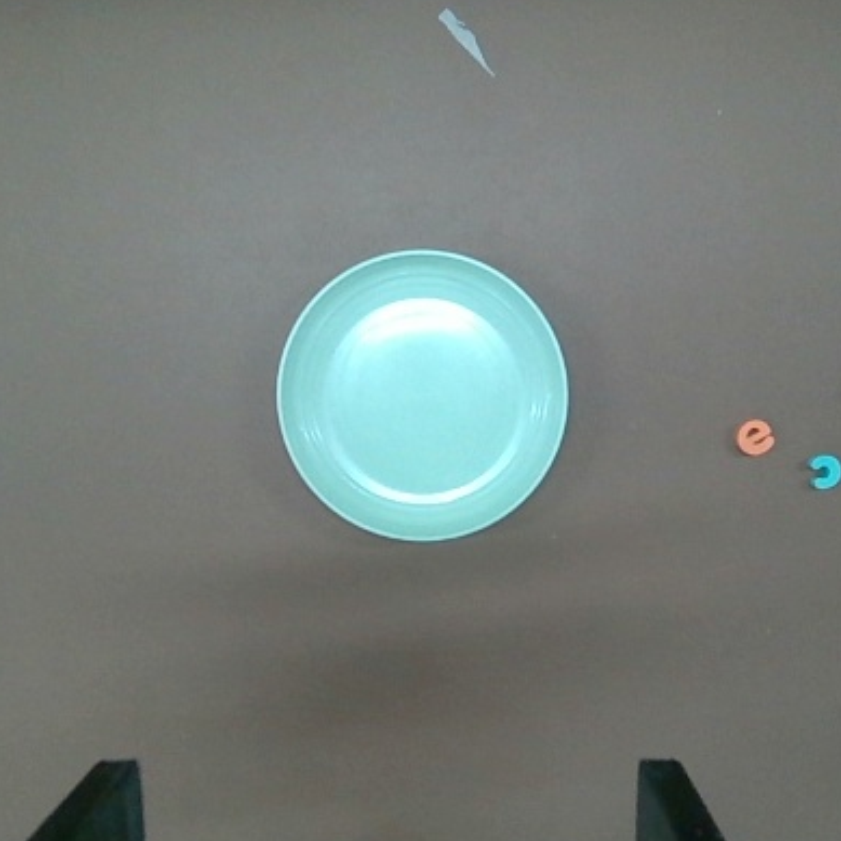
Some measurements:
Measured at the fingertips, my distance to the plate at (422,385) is 439 mm.
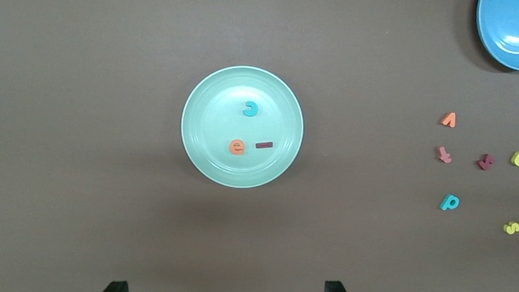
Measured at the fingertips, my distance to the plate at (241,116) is 410 mm.
